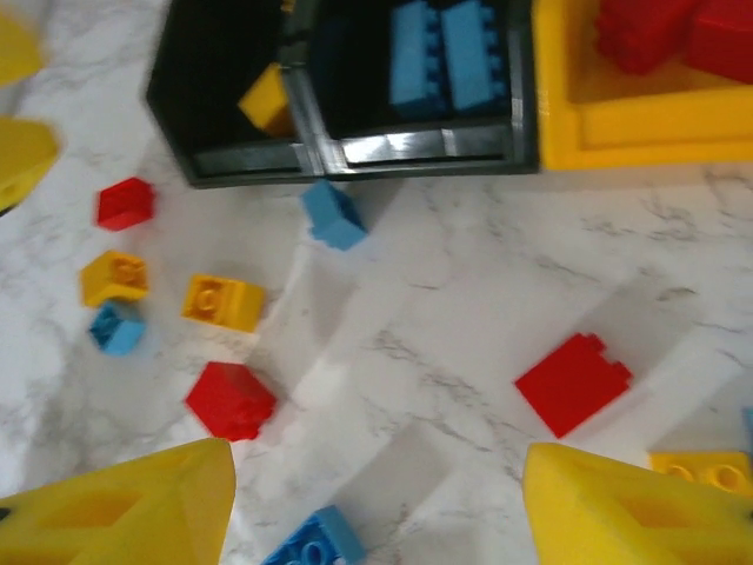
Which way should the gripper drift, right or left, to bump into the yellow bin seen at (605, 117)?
right
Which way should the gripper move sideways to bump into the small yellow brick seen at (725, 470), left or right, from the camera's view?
right
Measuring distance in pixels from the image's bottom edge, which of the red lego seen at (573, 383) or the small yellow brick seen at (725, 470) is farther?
the red lego
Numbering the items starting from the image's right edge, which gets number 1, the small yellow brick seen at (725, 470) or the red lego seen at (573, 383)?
the small yellow brick
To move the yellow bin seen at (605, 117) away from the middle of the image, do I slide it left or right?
right
